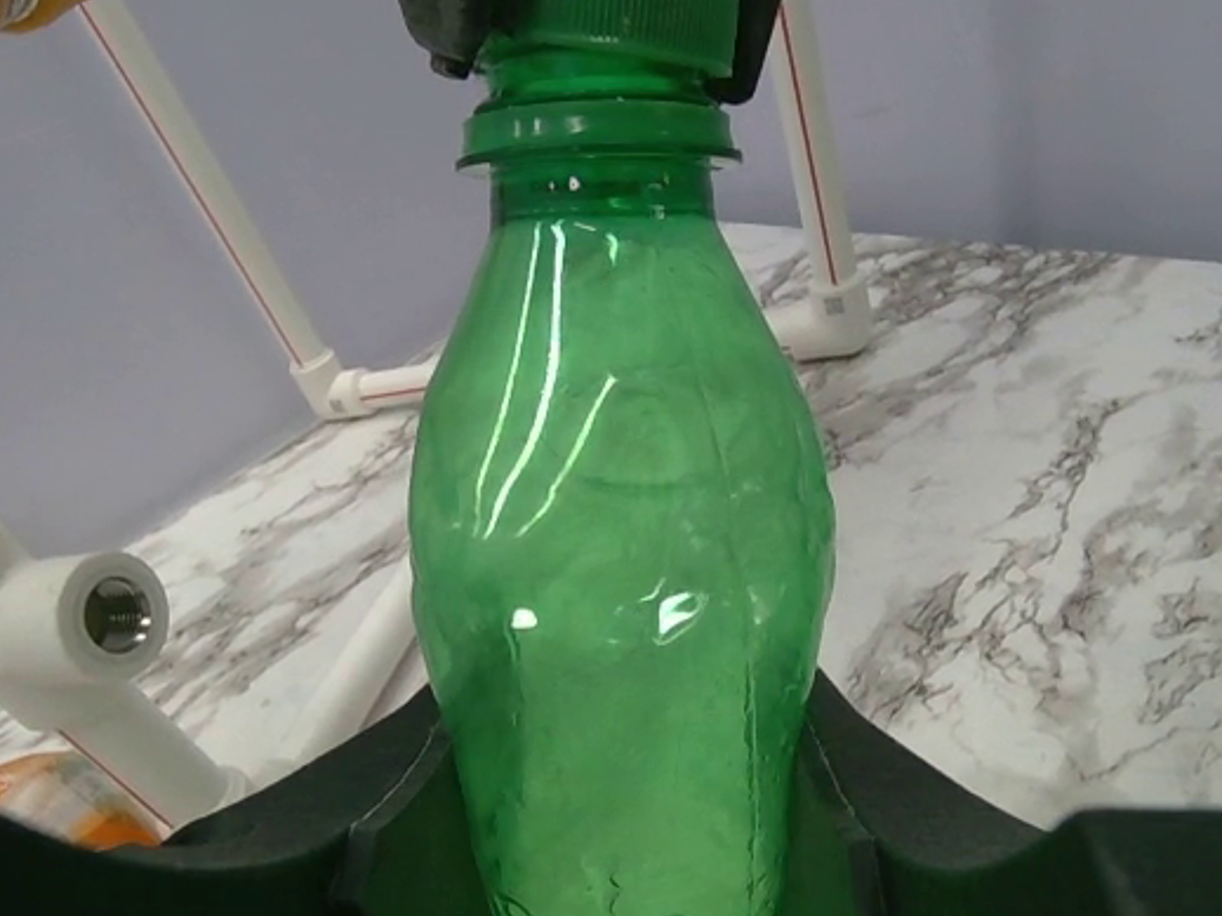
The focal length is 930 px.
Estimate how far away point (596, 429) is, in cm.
9.2
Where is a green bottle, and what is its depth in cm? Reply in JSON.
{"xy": [622, 516], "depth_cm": 9.2}
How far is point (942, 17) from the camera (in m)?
0.604
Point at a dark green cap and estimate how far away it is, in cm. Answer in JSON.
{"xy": [665, 12], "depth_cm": 9.0}
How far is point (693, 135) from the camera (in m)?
0.095
